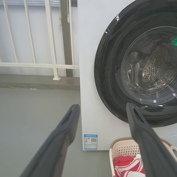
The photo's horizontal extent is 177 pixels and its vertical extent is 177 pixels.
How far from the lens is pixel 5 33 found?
1.126 meters

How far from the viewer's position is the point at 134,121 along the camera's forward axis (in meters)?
0.076

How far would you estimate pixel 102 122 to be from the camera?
0.524 m

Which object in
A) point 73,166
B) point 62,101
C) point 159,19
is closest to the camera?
point 159,19

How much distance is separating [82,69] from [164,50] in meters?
0.304

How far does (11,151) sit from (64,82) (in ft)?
2.128

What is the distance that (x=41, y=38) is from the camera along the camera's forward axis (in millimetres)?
1113

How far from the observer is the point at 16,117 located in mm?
898

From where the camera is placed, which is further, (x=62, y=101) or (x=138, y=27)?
(x=62, y=101)

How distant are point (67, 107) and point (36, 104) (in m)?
0.257

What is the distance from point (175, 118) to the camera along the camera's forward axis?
44.5 cm

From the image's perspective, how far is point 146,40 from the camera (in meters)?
0.385

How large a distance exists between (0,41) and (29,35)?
29.8 centimetres

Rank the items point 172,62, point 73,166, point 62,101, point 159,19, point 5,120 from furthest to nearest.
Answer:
point 62,101 → point 5,120 → point 73,166 → point 172,62 → point 159,19

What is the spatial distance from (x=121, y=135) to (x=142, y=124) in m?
0.531

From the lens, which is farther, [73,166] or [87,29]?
[73,166]

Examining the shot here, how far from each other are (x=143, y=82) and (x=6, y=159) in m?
0.714

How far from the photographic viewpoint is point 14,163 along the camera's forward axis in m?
0.595

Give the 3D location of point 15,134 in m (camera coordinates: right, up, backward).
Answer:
(-0.411, -0.263, -0.758)

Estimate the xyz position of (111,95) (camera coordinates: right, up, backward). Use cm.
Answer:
(8.3, -2.5, -44.1)

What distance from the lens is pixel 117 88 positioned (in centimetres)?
44.2

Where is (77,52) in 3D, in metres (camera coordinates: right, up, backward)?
(-0.095, 0.317, -1.102)

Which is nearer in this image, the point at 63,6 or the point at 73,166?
the point at 73,166
